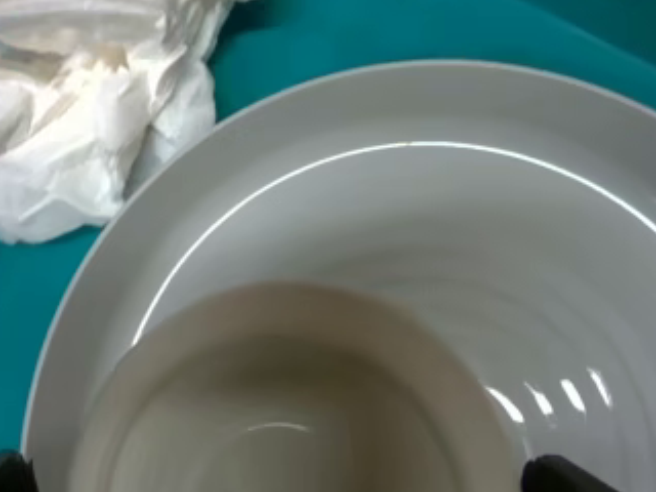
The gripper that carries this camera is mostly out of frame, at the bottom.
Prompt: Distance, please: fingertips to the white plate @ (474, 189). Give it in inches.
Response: Roughly 3.9 inches.

